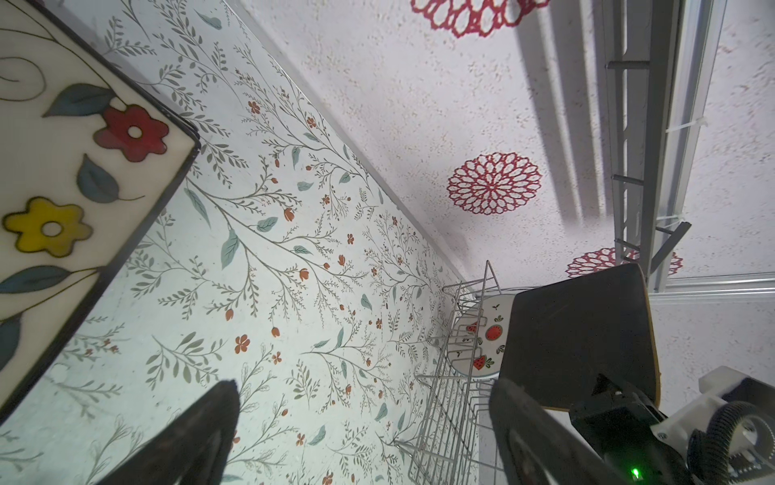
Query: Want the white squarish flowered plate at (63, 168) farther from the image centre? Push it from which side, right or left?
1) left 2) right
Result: 2
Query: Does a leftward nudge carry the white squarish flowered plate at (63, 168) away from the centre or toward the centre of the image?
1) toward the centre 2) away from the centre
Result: 2
